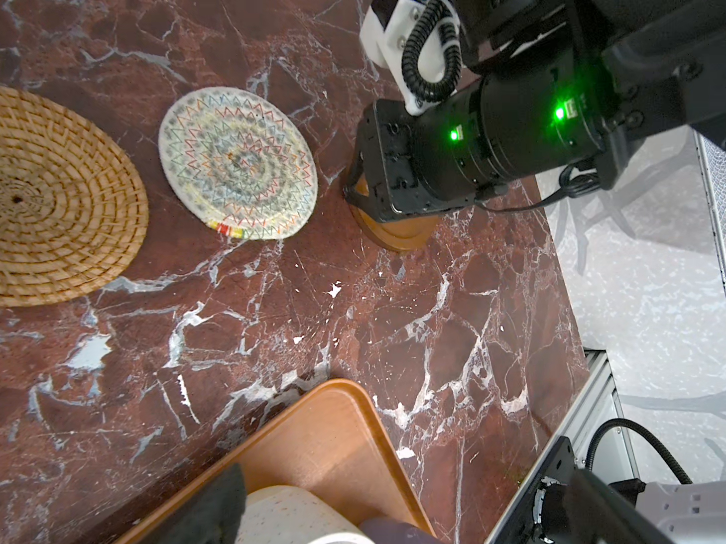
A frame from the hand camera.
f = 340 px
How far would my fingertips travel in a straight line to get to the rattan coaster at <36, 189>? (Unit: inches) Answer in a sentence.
From the fingertips, the distance to the rattan coaster at <36, 189> comes to 9.2 in.

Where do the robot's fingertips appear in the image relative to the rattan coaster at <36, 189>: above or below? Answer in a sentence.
In the image, the robot's fingertips are below the rattan coaster at <36, 189>.

